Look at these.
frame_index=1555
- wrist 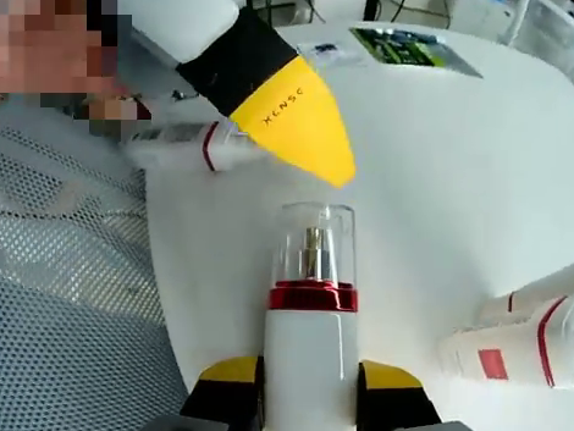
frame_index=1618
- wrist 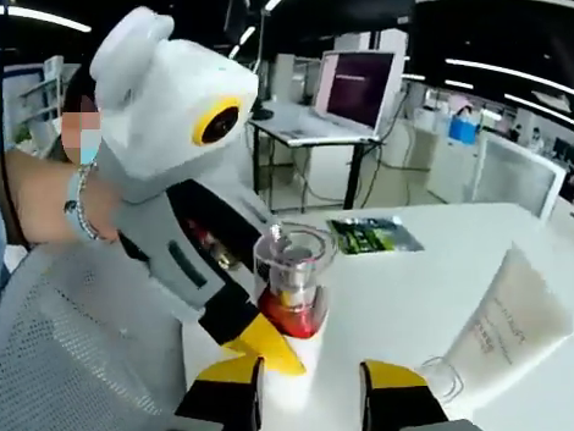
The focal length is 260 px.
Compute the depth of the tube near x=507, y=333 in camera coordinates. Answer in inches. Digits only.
3.2
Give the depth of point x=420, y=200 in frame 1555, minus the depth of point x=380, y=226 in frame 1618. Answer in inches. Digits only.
-12.8
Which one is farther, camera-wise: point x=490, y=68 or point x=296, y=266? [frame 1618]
point x=490, y=68
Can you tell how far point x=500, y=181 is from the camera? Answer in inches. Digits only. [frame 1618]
35.1
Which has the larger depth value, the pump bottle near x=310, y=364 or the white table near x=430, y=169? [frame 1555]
white table
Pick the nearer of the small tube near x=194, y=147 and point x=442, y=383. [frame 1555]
point x=442, y=383
